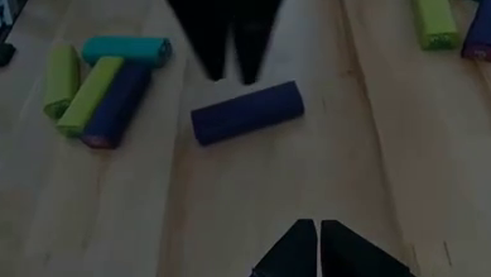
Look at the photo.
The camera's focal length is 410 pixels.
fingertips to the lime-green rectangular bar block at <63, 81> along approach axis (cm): 23.0
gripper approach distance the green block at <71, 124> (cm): 18.8
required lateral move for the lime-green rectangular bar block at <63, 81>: left
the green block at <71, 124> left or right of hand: left
